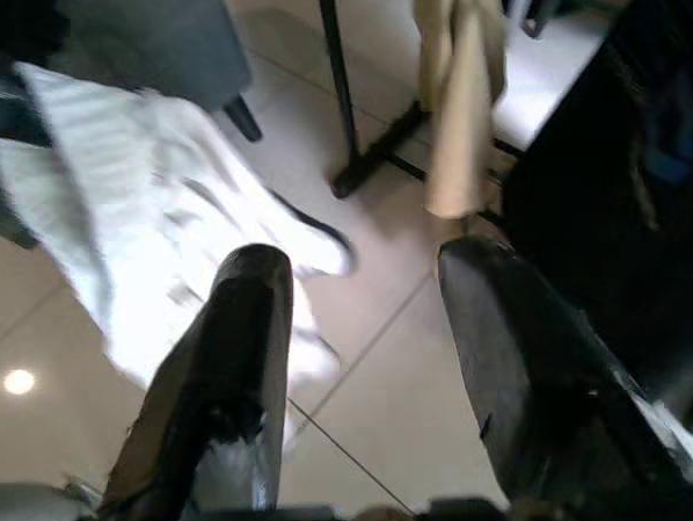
Question: Is the surface at (517, 304) more than 90 mm from where the picture was taken? Write 1 for yes and 0 for no.
Answer: 0

Question: I'd like the distance from the camera to the surface at (338, 275). I need it in millimeters.
Answer: 889 mm

Question: Distance of the surface at (350, 234) from the lens, in millimeters?
Answer: 921 mm

Question: What's the camera's distance to the surface at (348, 347), in millimeters?
Answer: 834 mm

Question: Depth reading at the surface at (360, 453), in millimeters?
Answer: 749 mm

Question: Give an estimate of the distance between the surface at (356, 210) and the surface at (517, 304). I need it in millimeters.
Answer: 878 mm

Question: What depth does the camera see the surface at (476, 78) at, in millimeters?
Answer: 473 mm

